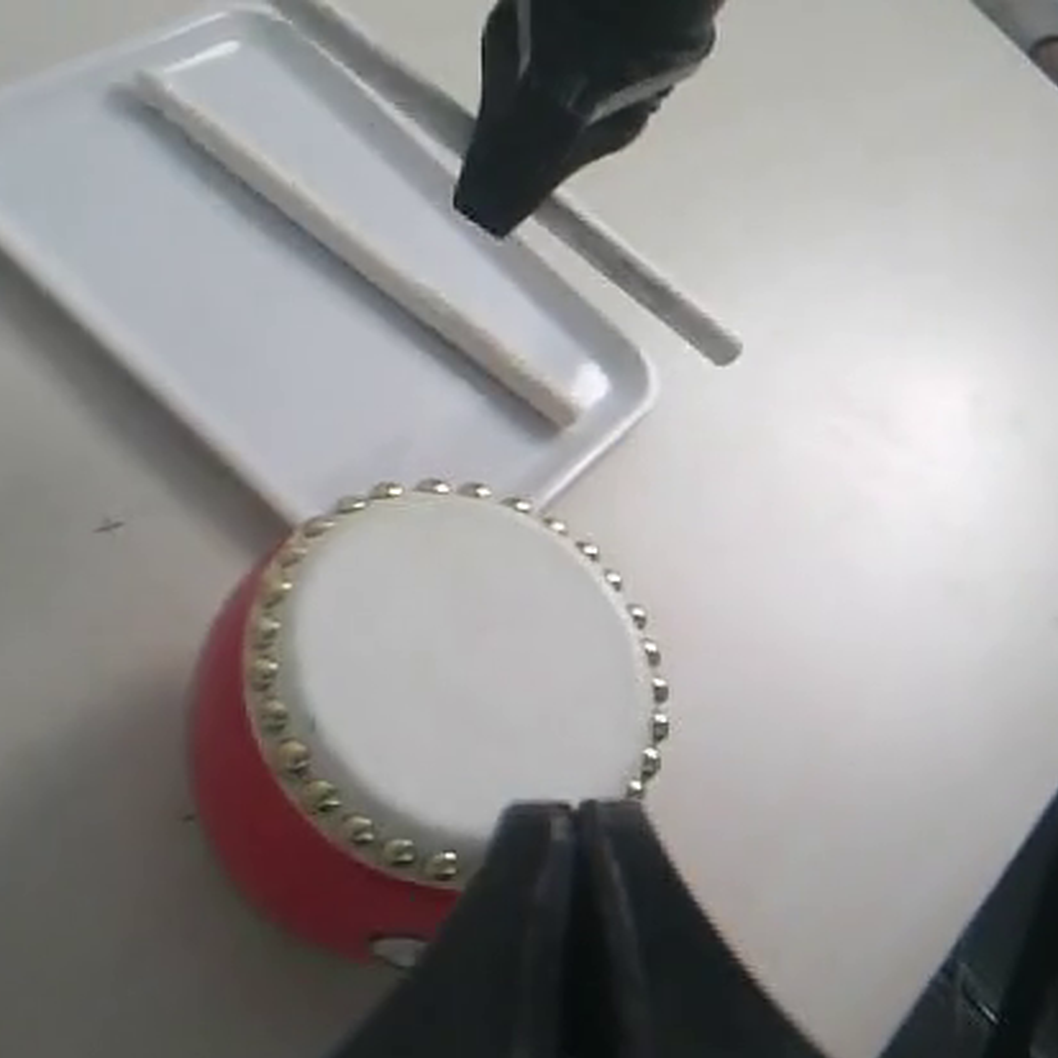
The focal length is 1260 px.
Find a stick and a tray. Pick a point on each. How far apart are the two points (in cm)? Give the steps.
Stick: at (285, 193), depth ≈ 53.2 cm
Tray: at (285, 359), depth ≈ 49.8 cm
Gap across the image ≈ 7.6 cm
Depth gap = 53.2 - 49.8 = 3.4 cm
Total distance = √(gap across the image² + depth gap²) = √(7.6² + 3.4²) = 8.3 cm
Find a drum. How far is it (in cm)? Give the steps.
Location: (434, 664)
Edges: (213, 846), (603, 564)
Apparent size = √((603 - 213)² + (846 - 564)²) = 481 px
Actual size ≈ 13.8 cm
Depth = focal length · actual size / apparent size = 1260 · 13.8 / 481 = 36.1 cm
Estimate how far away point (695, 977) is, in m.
0.085
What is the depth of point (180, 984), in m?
0.376
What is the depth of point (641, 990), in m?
0.083
